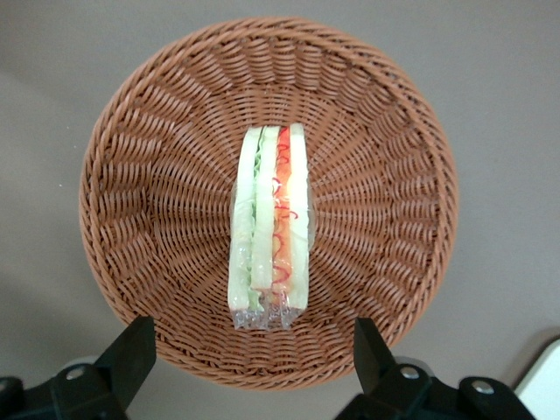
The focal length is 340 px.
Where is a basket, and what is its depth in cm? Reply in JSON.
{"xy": [158, 175], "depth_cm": 29.7}
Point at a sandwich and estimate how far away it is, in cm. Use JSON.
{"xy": [270, 227], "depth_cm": 21.7}
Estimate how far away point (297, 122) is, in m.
0.29
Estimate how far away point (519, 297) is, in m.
0.33
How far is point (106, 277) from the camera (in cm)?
26.6
